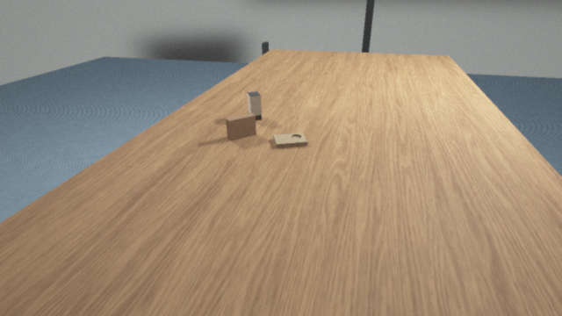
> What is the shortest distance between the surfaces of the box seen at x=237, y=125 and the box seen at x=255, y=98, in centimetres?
Approx. 6.8 centimeters
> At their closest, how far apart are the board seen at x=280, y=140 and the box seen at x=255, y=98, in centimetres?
Approx. 11.4 centimeters
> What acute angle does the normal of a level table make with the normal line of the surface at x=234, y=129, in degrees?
Approx. 90°
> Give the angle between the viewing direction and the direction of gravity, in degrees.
Approx. 62°
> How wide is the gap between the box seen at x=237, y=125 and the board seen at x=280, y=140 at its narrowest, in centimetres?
Approx. 4.4 centimeters
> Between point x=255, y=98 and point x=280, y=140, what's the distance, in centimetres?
Approx. 15.6 centimeters
